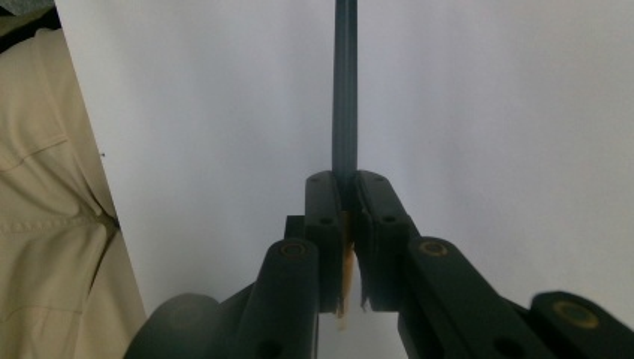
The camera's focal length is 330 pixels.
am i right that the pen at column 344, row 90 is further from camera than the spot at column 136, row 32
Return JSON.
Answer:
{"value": false}
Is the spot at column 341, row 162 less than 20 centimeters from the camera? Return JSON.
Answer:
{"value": true}
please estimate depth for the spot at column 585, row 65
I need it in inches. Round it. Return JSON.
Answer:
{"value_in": 7}
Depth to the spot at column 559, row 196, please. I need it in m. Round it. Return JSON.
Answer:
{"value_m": 0.17}
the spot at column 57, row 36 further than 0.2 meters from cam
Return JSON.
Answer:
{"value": true}
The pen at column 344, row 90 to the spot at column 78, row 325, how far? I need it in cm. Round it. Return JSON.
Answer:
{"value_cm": 34}
